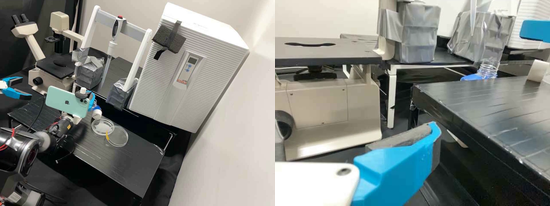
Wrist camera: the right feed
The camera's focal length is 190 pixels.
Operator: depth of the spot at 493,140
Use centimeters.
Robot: Roughly 16.6 centimeters
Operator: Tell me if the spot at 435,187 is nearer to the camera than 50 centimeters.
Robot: Yep
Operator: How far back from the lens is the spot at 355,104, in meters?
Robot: Roughly 0.359 meters
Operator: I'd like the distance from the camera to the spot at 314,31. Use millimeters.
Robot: Roughly 877 millimeters
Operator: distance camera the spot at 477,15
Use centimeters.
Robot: Roughly 43.0 centimeters
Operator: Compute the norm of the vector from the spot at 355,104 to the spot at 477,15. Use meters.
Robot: Roughly 0.334 meters
